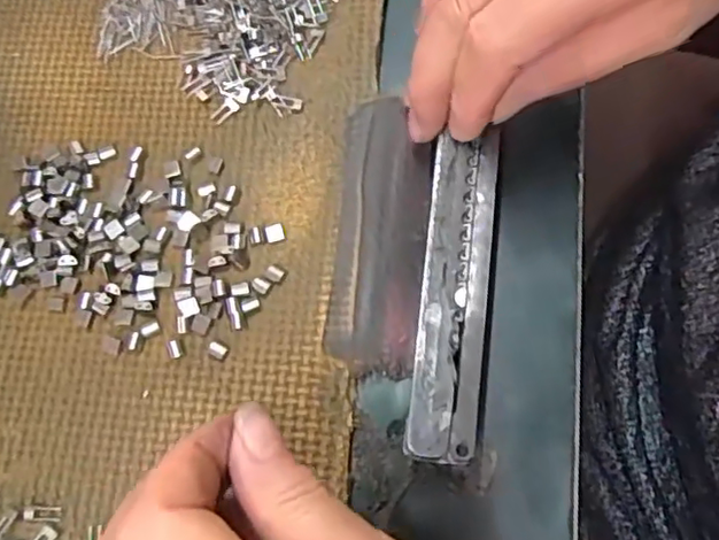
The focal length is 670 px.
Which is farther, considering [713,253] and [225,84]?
[225,84]

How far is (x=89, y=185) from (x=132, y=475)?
115 mm

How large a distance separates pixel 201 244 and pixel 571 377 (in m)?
0.146

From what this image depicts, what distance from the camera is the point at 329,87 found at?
27.2cm

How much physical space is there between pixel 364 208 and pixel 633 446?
5.90 inches

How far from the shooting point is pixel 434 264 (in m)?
0.226

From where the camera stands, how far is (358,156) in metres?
0.264

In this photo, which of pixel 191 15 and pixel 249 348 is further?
pixel 191 15

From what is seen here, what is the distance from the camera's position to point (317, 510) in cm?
17.0

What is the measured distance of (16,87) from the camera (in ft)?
0.939

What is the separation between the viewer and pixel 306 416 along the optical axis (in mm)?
235

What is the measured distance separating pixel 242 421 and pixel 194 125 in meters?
0.143

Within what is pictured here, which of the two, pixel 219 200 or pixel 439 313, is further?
pixel 219 200

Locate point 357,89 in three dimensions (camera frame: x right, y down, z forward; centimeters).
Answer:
(-0.1, -7.3, 27.0)

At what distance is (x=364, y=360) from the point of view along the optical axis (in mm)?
240

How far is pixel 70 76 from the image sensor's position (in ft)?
0.937

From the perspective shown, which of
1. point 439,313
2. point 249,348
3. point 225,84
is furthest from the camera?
point 225,84

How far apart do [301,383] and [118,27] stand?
0.174 metres

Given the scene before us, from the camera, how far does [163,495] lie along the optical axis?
155 mm

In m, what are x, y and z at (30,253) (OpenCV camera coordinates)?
(-0.127, -0.006, 0.260)

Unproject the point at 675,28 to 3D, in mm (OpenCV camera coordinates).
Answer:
(95, -73, 202)

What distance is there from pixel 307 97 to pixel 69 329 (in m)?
0.129

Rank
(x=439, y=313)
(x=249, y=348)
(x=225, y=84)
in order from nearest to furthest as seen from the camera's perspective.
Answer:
(x=439, y=313), (x=249, y=348), (x=225, y=84)
